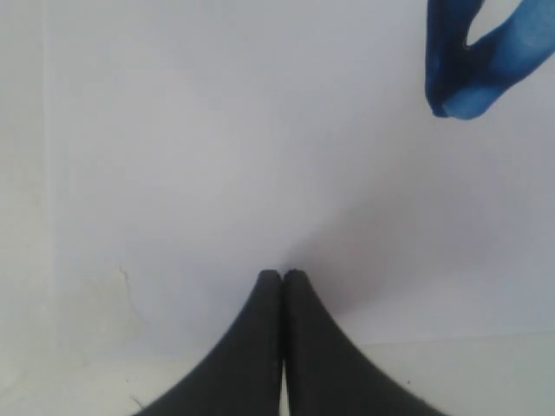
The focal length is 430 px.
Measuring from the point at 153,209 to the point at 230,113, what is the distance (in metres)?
0.035

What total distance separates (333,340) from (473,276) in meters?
0.074

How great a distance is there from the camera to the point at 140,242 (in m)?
0.122

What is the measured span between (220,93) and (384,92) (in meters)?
0.049

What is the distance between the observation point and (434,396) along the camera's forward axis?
13.4 cm

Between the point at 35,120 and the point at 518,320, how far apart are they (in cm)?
15.6

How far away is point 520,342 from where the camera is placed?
137 mm

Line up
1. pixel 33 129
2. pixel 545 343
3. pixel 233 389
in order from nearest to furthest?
1. pixel 233 389
2. pixel 33 129
3. pixel 545 343

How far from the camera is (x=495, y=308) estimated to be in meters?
0.136

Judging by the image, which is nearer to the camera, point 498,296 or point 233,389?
point 233,389

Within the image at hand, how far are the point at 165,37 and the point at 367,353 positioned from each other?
111 mm

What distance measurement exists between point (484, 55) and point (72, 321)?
144 millimetres

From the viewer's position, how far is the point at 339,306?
13.0 cm

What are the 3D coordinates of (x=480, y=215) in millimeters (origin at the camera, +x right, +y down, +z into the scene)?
(64, 8, 135)

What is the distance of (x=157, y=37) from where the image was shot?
0.122 meters

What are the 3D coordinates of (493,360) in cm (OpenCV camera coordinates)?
(6.9, 5.4, 13.6)

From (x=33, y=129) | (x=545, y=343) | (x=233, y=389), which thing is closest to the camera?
(x=233, y=389)

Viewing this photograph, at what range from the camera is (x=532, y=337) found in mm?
137

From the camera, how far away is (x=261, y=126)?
126 mm

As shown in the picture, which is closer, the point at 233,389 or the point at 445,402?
the point at 233,389

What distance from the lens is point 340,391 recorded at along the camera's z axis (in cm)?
6.5

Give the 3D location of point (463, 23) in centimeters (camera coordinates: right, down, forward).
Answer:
(5.7, -5.0, 13.1)

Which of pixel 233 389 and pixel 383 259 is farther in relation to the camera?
pixel 383 259
